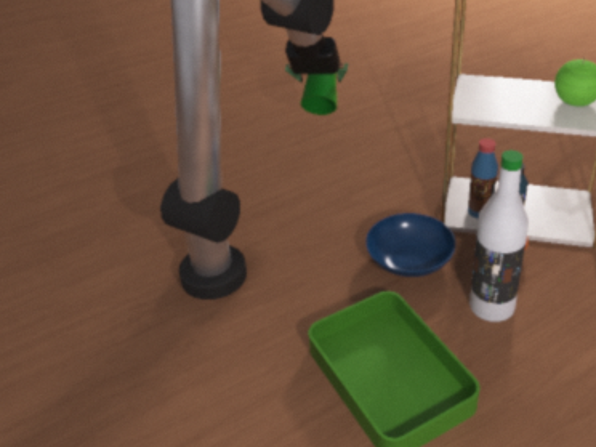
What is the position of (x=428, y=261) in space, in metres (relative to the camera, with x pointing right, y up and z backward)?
(0.236, -0.069, -1.216)

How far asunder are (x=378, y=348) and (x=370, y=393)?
85 mm

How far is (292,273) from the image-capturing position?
1.230 metres

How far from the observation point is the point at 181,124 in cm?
104.1

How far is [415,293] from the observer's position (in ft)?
3.818

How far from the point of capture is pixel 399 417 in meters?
0.976

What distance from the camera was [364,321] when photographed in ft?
3.682

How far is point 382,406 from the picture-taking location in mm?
994

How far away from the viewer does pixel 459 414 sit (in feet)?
3.097

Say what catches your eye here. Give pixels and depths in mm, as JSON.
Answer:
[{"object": "bottle", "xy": [500, 245], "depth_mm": 999}, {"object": "tray", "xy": [393, 374], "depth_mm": 1035}, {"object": "cup", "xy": [324, 88], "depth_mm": 1316}]

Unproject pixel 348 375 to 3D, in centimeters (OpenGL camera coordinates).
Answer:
(7.9, -22.8, -104.1)

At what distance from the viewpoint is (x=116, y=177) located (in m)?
1.506
